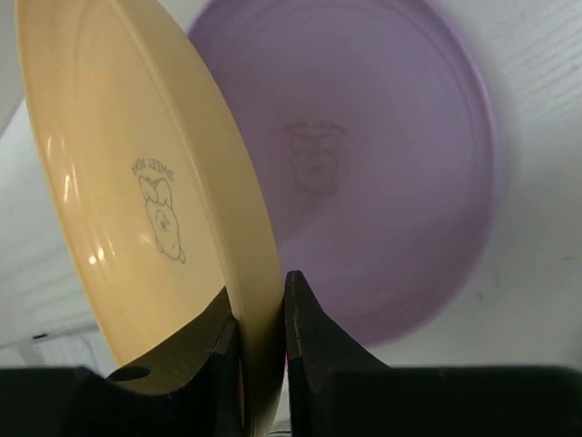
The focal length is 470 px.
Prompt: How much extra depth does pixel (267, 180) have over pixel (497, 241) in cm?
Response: 6.7 cm

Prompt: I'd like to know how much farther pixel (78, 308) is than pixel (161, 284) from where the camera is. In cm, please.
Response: 25.5 cm

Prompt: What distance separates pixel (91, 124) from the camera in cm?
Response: 20.3 cm

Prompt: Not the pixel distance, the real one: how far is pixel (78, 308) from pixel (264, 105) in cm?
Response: 31.9 cm

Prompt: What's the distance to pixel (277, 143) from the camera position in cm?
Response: 26.8 cm

